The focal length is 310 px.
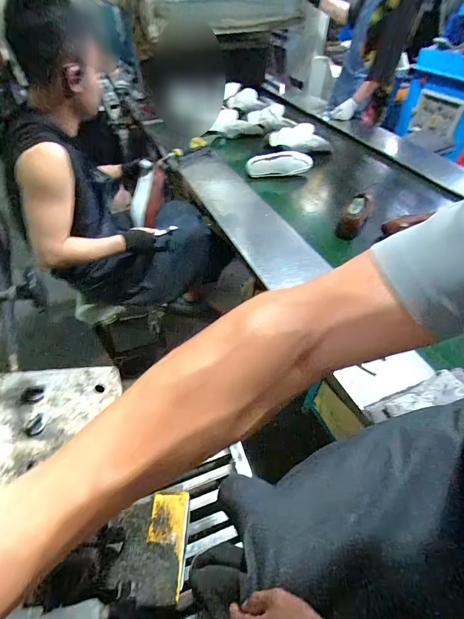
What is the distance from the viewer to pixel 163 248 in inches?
44.14

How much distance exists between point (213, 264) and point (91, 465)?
1.178 m

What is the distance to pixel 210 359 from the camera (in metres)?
0.206

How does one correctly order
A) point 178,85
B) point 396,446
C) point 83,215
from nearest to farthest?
point 396,446
point 83,215
point 178,85

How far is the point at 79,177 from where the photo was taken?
2.926 feet

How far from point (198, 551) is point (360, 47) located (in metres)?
2.659

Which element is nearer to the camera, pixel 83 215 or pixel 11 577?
pixel 11 577

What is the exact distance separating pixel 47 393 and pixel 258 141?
1632mm

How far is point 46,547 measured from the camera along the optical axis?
0.164 metres

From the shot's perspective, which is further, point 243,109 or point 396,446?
point 243,109

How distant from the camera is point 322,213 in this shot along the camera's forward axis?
5.357ft

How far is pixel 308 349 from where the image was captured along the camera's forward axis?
0.214 m

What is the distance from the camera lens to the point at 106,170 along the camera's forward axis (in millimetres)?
1088

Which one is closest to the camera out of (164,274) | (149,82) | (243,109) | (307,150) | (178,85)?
(164,274)

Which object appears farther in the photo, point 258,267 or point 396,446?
point 258,267

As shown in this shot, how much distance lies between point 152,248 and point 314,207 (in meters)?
0.925

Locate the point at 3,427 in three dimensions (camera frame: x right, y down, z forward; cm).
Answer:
(-37.7, 19.4, 51.1)

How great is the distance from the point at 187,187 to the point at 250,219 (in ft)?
0.922

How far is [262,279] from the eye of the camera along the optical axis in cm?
96.8

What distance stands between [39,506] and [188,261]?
3.569ft

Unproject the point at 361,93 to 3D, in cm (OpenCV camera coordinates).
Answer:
(81.1, -134.3, 193.3)

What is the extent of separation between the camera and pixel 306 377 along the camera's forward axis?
0.223 m

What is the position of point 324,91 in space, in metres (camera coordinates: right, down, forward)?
(0.682, -1.599, 2.276)
